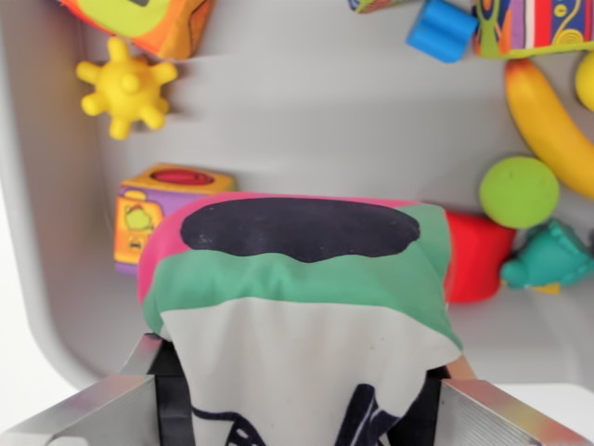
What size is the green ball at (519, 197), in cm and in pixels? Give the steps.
True size: about 5.9 cm
Opposite edges: (519, 157), (519, 228)
Size in pixels = 228 - 157 = 71 px
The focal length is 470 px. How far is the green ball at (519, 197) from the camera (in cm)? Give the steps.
Depth = focal length * true size / size in pixels = 470 * 5.9 / 71 = 39.1 cm
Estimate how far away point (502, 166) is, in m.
0.40
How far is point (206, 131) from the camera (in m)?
0.42
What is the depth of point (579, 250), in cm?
39.6
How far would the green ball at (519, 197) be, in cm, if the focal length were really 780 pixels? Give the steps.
Depth = focal length * true size / size in pixels = 780 * 5.9 / 71 = 64.8 cm
